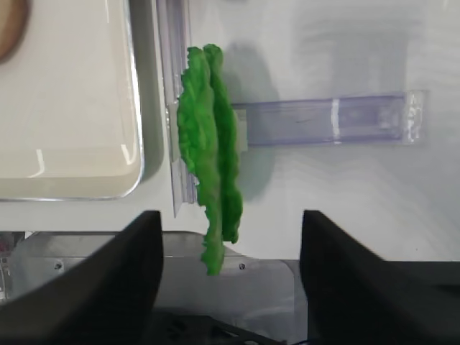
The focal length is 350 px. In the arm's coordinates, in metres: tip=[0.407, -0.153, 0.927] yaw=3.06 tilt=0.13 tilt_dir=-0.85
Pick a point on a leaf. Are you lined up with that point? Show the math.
Leaf: at (210, 152)
Spot straight below the gripper: (239, 187)
Gap right in the picture ~ -0.011 m
Gap up in the picture ~ 0.022 m
Picture right, in the arm's axes = (cos(yaw), sin(yaw)) = (cos(3.06), sin(3.06)) = (-0.997, 0.082)
Picture up, in the arm's axes = (-sin(yaw), cos(yaw)) = (-0.082, -0.997)
Move = gap right * picture right + gap up * picture up = -0.011 * (-0.997, 0.082) + 0.022 * (-0.082, -0.997) = (0.009, -0.023) m
Goal = tip + move = (0.407, -0.153) + (0.009, -0.023) = (0.416, -0.176) m
Length of the move = sqrt(0.009**2 + (-0.023)**2) = 0.025 m
Lined up (within 0.02 m)? 0.025 >= 0.02, so no
